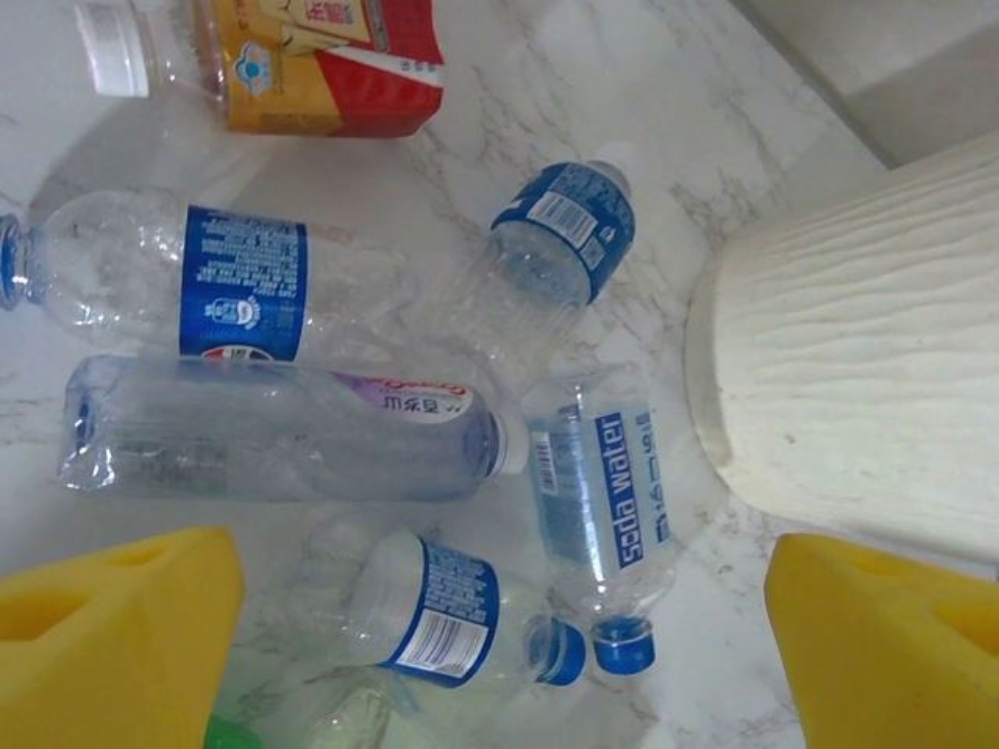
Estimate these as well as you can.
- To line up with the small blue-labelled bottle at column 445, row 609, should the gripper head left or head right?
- left
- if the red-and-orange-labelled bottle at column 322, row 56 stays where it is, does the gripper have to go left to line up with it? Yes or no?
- yes
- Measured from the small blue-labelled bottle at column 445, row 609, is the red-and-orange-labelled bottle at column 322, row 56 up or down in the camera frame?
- up
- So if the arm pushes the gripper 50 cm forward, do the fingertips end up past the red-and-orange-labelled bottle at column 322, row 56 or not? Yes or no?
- yes
